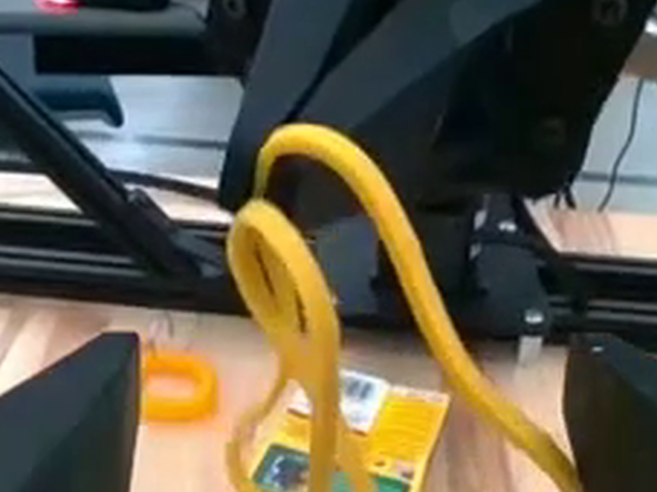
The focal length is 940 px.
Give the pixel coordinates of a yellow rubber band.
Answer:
(334, 337)

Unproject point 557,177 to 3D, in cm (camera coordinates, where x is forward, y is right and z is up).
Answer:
(17.1, 4.0, 1.2)

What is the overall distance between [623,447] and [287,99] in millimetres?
57

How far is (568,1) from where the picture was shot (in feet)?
0.49

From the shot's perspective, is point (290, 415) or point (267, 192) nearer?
point (267, 192)

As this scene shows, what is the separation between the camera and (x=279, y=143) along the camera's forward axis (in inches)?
4.29

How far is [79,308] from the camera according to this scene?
1.703ft

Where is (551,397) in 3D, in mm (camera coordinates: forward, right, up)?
(479, 109, -75)

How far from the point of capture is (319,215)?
0.13m

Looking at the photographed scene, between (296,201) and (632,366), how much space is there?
46 millimetres

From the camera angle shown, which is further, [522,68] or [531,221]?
[531,221]

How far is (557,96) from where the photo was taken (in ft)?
0.53

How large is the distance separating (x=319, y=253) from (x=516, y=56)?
383 millimetres

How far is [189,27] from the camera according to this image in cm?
81.6

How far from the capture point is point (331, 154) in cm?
10.8

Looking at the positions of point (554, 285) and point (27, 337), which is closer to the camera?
point (27, 337)

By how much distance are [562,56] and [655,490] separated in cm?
8.6

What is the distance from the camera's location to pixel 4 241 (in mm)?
549
